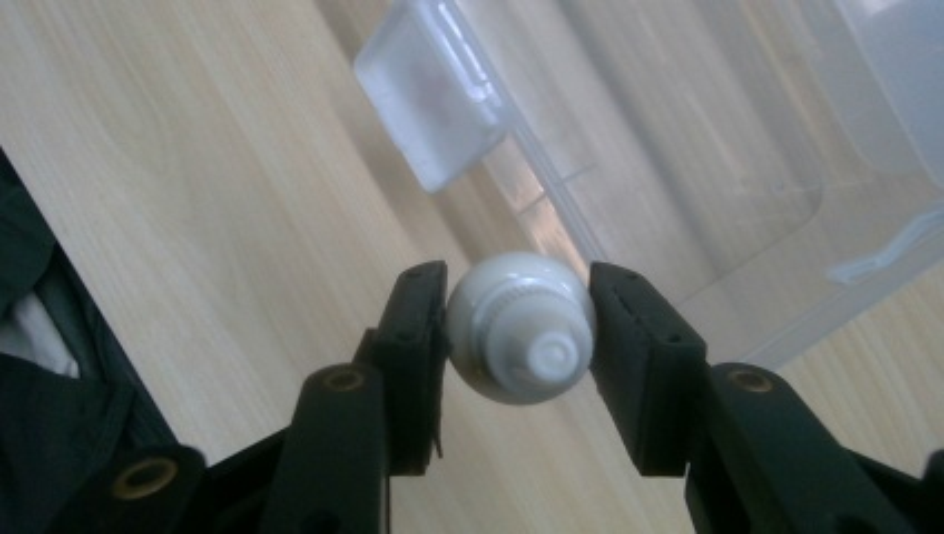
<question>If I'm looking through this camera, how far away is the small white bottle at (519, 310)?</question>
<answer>roughly 8.1 centimeters</answer>
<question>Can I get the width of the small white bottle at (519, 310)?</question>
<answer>roughly 2.6 centimeters</answer>
